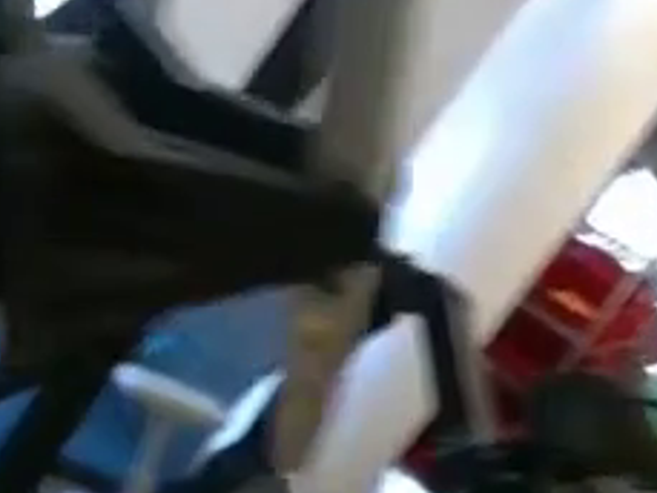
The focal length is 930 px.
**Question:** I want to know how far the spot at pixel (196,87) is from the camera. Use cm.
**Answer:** The camera sees the spot at pixel (196,87) at a depth of 22.4cm.

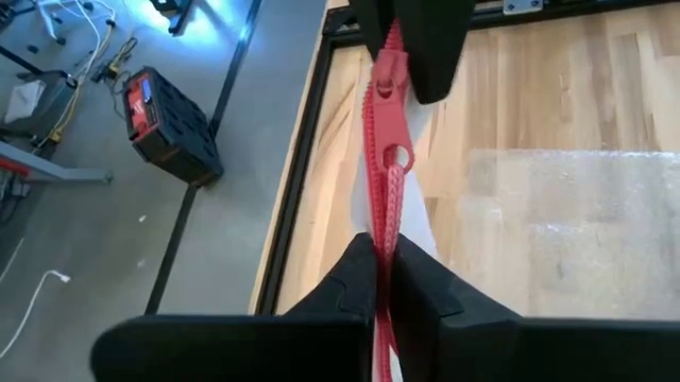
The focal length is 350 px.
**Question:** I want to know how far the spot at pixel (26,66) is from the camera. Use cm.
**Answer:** The camera sees the spot at pixel (26,66) at a depth of 252.1cm.

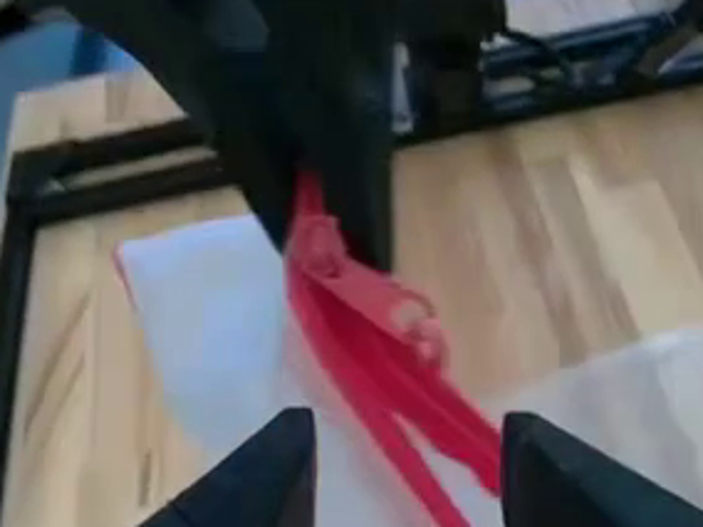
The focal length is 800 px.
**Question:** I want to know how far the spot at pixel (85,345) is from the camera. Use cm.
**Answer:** The camera sees the spot at pixel (85,345) at a depth of 60.1cm.

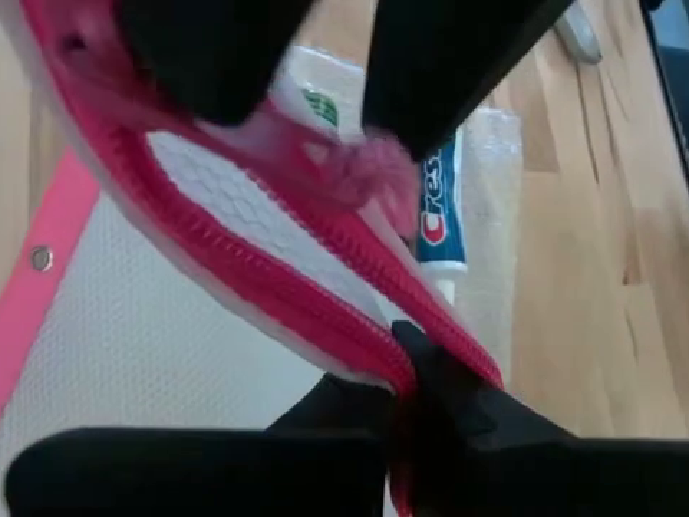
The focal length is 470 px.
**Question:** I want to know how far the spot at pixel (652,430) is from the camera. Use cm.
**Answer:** The camera sees the spot at pixel (652,430) at a depth of 37.8cm.

